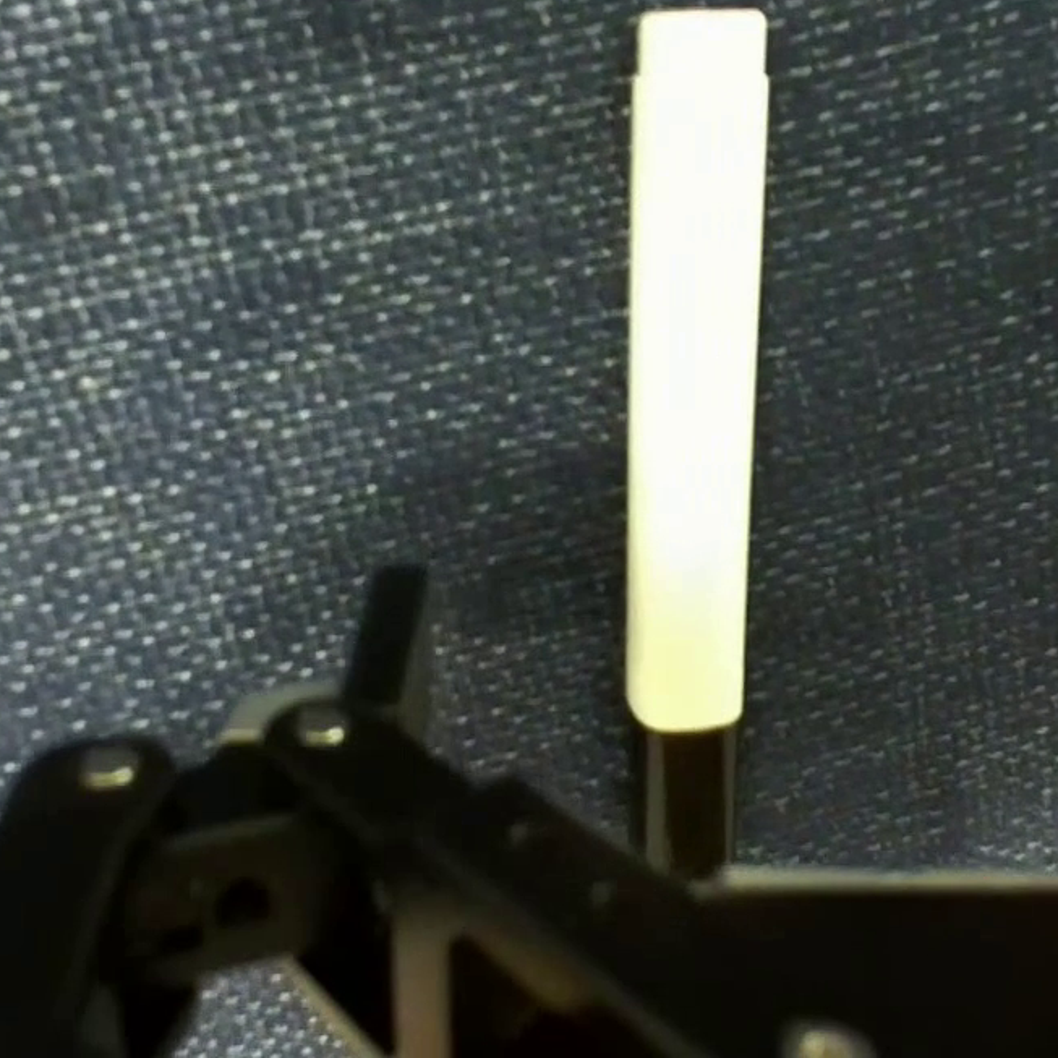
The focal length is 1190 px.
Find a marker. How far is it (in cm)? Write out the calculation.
Location: (695, 378)
Edges: (627, 439), (754, 443)
Apparent size = sqrt((754 - 627)^2 + (443 - 439)^2) = 127 px
Real size: about 1.9 cm
Distance = focal length * real size / apparent size = 1190 * 1.9 / 127 = 17.8 cm
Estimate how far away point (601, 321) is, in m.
0.178
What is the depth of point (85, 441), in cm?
17.3
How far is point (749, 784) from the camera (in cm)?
21.4
